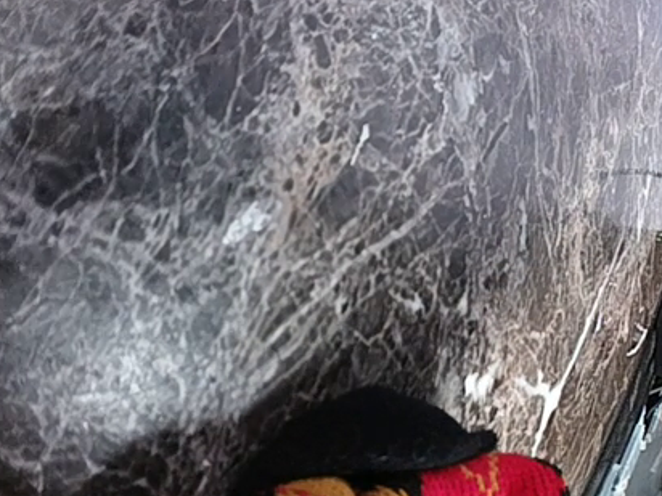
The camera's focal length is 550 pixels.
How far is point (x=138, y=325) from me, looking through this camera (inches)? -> 2.8 in
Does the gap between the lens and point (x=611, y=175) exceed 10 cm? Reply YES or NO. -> YES
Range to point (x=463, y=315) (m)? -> 0.136 m
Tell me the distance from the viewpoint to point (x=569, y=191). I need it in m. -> 0.183 m
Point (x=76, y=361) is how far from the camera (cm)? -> 6.6 cm
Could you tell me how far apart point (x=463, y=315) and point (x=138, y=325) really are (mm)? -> 88 mm
